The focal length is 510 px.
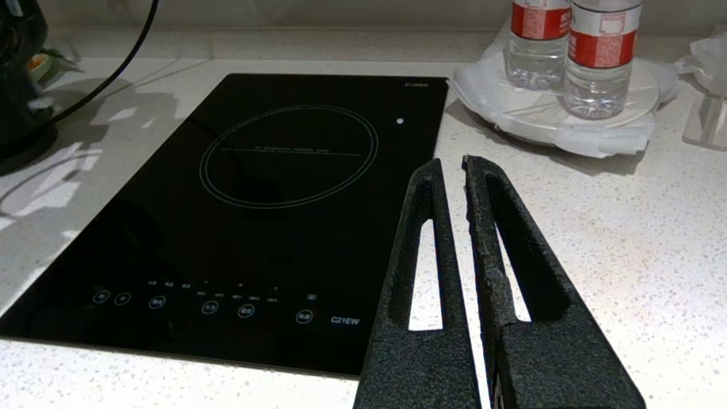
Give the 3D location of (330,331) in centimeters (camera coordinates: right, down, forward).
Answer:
(-2.3, 9.3, 37.9)

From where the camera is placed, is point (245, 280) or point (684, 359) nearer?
point (684, 359)

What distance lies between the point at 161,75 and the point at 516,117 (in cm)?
51.3

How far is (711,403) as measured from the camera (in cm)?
30.3

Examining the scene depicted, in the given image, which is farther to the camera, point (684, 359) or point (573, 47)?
point (573, 47)

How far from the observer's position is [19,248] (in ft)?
1.657

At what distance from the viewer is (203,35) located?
77.4 cm

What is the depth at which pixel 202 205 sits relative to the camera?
0.510 metres

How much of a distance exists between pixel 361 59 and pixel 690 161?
1.422 ft

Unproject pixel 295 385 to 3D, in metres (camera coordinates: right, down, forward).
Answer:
(-0.045, 0.123, 0.357)

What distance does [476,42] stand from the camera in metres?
0.666

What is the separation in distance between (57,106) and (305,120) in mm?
351

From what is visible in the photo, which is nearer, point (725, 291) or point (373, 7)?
point (725, 291)

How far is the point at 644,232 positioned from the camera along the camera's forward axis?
414 mm

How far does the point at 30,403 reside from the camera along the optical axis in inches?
14.88

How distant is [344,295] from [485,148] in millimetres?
234

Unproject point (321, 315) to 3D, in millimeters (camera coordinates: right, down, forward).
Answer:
(-31, 83, 392)

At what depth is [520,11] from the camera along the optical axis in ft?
1.691

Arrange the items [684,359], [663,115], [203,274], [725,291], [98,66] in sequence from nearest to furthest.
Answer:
[684,359] → [725,291] → [203,274] → [663,115] → [98,66]

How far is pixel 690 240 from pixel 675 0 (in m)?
0.351

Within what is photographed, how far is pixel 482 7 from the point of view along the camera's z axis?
2.122 feet

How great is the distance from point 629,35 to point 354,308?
0.345 m

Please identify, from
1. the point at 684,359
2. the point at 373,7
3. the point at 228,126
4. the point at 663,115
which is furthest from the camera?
the point at 373,7
